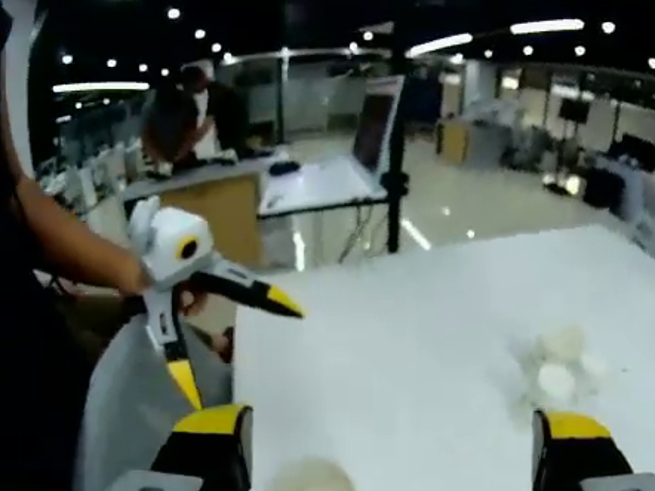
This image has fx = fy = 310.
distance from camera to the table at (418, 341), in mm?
460
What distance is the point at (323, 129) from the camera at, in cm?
616.1
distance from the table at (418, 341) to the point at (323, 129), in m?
6.237
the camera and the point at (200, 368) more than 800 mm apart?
no
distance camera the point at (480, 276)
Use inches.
24.0
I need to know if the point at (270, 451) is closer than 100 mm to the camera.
no
